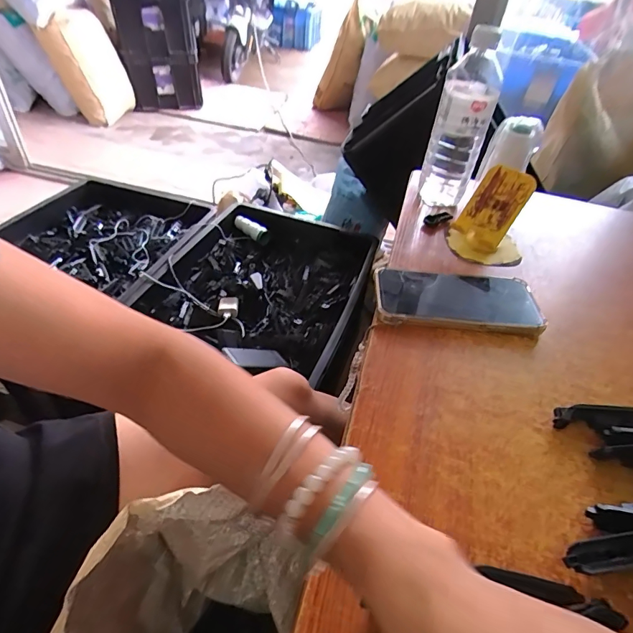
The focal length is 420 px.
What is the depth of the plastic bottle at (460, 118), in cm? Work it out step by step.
Edges: (488, 26), (440, 208)
Actual size ≈ 24.8 cm
Size in pixels = √((488 − 440)² + (208 − 26)²) = 188 px
Distance = focal length × actual size / size in pixels = 420 × 24.8 / 188 = 55.4 cm
